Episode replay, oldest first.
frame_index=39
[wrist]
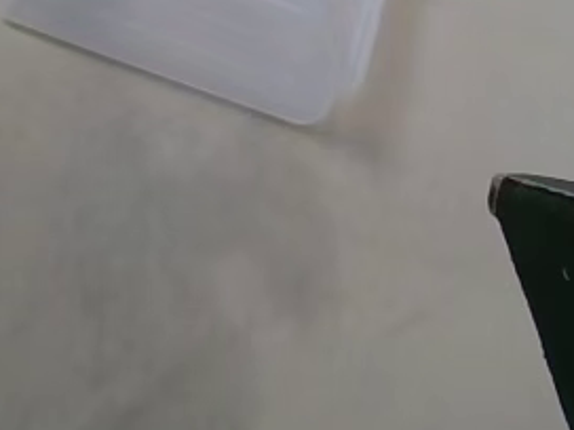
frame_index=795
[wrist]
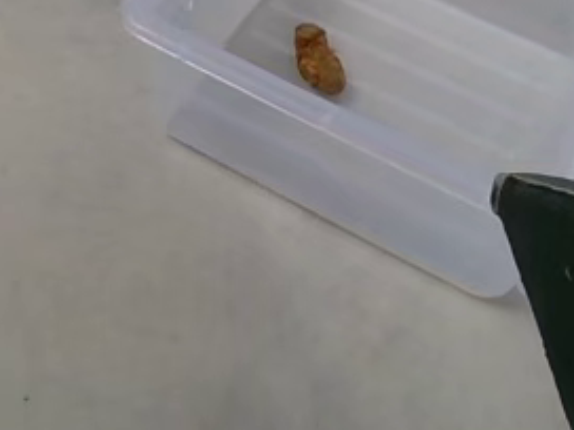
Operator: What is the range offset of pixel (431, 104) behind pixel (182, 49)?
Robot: 1.9 inches
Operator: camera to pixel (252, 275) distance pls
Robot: 8.0 inches
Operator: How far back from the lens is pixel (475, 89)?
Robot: 9.5 inches
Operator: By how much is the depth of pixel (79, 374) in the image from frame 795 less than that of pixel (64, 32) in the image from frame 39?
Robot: 1.7 inches
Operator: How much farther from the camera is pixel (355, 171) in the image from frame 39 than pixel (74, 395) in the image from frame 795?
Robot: 1.8 inches
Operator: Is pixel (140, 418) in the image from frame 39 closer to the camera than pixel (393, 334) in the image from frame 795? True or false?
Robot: True
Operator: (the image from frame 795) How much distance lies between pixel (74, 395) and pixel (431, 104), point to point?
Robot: 4.9 inches
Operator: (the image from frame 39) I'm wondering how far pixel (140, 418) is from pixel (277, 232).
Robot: 2.3 inches
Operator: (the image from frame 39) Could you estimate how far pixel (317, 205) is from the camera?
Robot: 8.6 inches
